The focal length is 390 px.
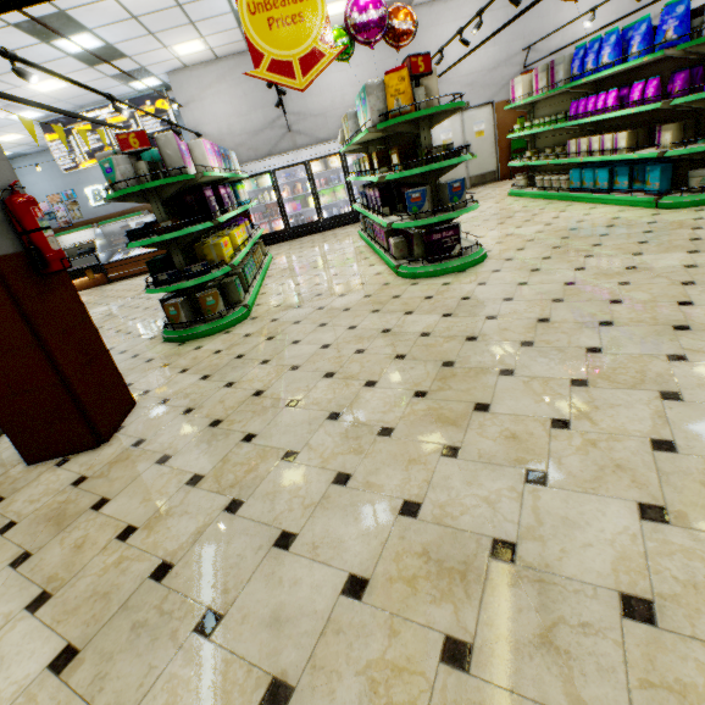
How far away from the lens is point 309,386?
10.7 ft

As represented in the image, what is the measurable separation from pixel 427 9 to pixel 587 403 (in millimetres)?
12518

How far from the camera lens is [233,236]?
608 centimetres

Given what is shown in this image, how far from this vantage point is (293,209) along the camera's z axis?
11.3m

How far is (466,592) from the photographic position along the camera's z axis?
1.53 meters

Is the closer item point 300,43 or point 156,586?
point 156,586

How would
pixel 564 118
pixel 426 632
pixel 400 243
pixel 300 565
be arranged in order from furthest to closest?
pixel 564 118
pixel 400 243
pixel 300 565
pixel 426 632

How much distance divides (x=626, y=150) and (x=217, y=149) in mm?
6357

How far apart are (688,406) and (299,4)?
3.29 m

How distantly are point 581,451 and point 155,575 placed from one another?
2185 mm

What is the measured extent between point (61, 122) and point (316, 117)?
779 cm

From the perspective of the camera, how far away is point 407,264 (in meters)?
5.42

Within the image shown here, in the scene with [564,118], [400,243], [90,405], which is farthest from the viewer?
[564,118]

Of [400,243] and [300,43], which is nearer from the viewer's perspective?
[300,43]

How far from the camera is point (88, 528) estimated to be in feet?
7.54

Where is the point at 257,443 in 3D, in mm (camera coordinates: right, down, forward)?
(-655, 619, 2688)

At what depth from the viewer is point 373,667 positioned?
1.38 m

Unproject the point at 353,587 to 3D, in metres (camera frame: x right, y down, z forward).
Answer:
(0.00, 0.96, 1.64)

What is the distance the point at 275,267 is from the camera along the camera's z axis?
8.24 meters

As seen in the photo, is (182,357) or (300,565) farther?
(182,357)

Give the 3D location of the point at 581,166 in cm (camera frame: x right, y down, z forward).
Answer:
(446, -365, 766)

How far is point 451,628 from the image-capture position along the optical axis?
1.43 metres

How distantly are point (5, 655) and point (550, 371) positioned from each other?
324 cm
